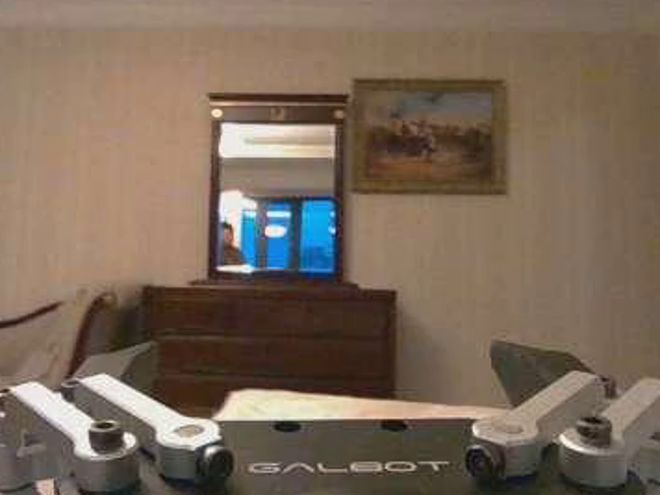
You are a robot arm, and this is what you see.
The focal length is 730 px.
At what distance from the camera does the point at [505, 121] appear? In metres, please. Use a full sentence.
The point at [505, 121] lies at roughly 3.67 m from the camera.
Could you figure out which of the dresser @ [271, 336] and the point at [408, 69] is farther away? Use a full sentence.
In this photo, of the dresser @ [271, 336] and the point at [408, 69], the more distant one is the point at [408, 69].
Estimate how far from the lens the point at [39, 240] is. In metres, please. Use a full sentence.
Along the camera's viewing axis, the point at [39, 240] is 3.56 m out.
Less than 2 m between the lens and the point at [462, 403]?
No
Along the viewing direction, how far away is the point at [429, 388]? In metres, please. Use a full sentence.
In this image, the depth of the point at [429, 388] is roughly 3.61 m.
From this vantage point, how far off is the point at [373, 356]? In metres, please. Use a full sentence.
The camera is separated from the point at [373, 356] by 3.15 m.
Estimate the distance from the camera to the point at [10, 151]. In metres, please. Tell me briefly.
The point at [10, 151] sits 3.57 m from the camera.
